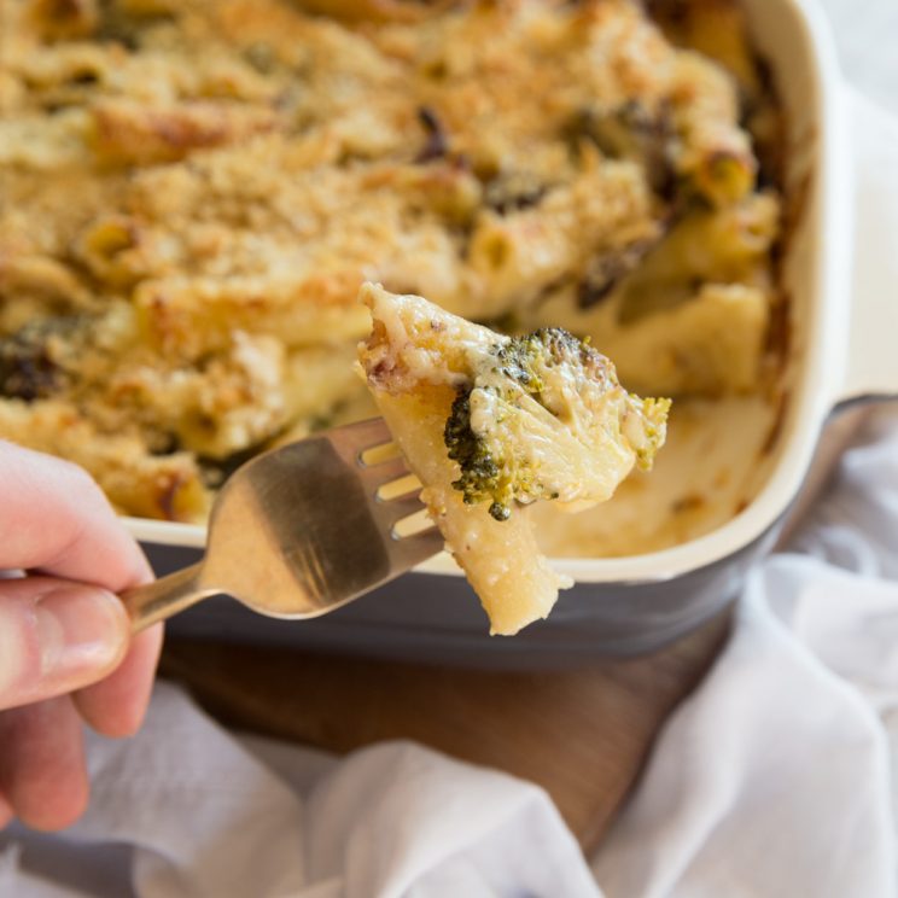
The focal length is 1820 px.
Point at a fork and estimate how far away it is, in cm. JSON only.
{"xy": [299, 531], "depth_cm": 26.9}
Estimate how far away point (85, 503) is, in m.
0.264
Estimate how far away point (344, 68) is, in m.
0.384
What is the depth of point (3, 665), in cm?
24.6
